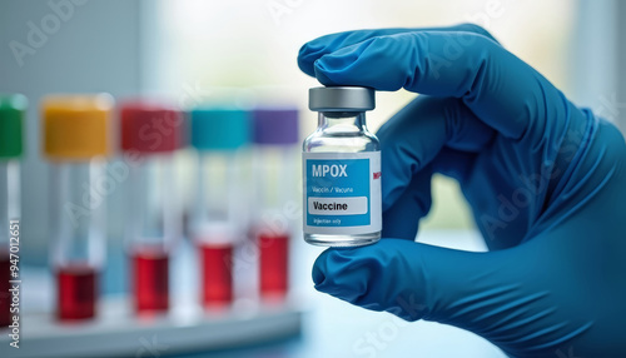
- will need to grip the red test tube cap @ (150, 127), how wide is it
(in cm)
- Roughly 1.8 centimeters.
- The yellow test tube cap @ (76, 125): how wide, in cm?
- The yellow test tube cap @ (76, 125): about 1.9 centimeters.
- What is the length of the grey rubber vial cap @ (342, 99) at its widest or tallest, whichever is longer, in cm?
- I'd put the grey rubber vial cap @ (342, 99) at 1.4 centimeters.
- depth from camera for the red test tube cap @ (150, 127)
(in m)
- It's 0.327 meters away.
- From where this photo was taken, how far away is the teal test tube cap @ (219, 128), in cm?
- Looks like 33.8 centimeters.
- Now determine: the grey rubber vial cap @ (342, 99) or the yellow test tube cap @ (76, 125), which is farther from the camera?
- The yellow test tube cap sits farther back.
